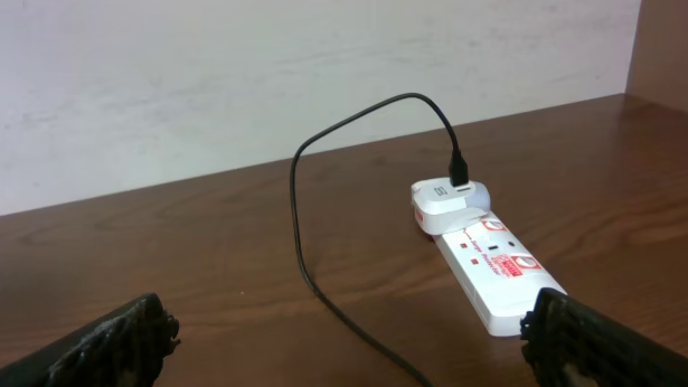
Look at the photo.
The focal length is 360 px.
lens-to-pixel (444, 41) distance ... 548 mm
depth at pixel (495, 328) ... 265 mm
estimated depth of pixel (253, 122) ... 573 mm
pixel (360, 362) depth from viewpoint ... 269 mm
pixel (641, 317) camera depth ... 264 mm
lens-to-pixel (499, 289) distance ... 277 mm
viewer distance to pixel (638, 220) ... 351 mm
